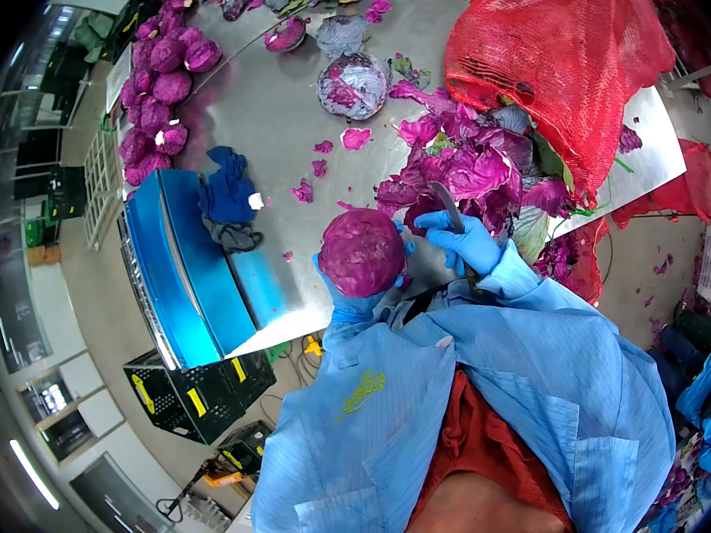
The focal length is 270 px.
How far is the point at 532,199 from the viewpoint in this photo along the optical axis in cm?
42.8

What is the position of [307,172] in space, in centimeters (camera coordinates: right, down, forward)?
(-10.5, -20.4, 56.6)

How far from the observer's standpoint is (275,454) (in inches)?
7.93

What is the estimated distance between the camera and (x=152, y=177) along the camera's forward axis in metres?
0.494

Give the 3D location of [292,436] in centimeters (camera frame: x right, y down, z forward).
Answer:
(-6.2, 16.1, 22.0)

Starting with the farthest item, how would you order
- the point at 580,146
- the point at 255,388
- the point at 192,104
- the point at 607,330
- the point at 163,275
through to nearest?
the point at 255,388 > the point at 192,104 > the point at 163,275 > the point at 580,146 > the point at 607,330

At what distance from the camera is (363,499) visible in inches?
5.56

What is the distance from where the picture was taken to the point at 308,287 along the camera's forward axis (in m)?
0.623

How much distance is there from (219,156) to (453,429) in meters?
0.719

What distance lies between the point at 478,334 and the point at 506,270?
11.8 cm

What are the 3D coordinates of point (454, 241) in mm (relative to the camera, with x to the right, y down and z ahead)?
(130, -34, 345)

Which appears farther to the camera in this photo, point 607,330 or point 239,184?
point 239,184

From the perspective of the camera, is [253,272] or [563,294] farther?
[253,272]

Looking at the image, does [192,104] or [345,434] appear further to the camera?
[192,104]

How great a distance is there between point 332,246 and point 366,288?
0.069m

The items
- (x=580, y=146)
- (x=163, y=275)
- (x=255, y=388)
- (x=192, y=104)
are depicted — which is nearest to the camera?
(x=580, y=146)

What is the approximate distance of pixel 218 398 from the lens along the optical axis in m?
0.925

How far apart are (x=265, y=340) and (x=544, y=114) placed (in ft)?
2.547

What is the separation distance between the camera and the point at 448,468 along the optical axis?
146mm

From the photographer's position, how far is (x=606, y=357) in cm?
15.5

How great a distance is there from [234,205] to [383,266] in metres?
0.443

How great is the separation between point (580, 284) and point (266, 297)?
1279mm

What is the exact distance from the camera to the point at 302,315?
2.085 feet
